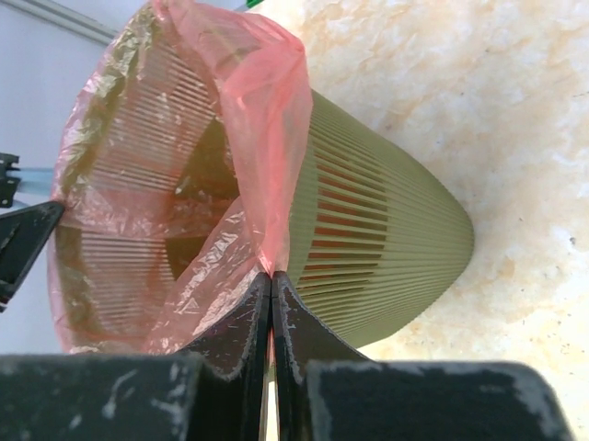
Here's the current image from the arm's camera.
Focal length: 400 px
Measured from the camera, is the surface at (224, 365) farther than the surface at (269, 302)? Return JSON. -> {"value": false}
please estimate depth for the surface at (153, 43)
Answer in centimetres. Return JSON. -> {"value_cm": 28.1}
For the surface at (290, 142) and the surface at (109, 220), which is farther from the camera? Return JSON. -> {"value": "surface at (109, 220)"}
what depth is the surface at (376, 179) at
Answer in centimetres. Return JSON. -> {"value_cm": 24.9}
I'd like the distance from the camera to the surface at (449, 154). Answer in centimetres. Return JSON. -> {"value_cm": 42.7}
